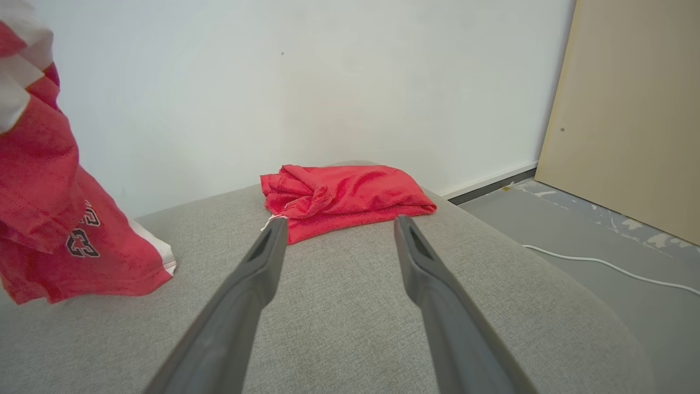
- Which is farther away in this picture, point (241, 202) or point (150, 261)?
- Point (241, 202).
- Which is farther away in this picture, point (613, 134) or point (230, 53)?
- Point (613, 134).
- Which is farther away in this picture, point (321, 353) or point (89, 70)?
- Point (89, 70).
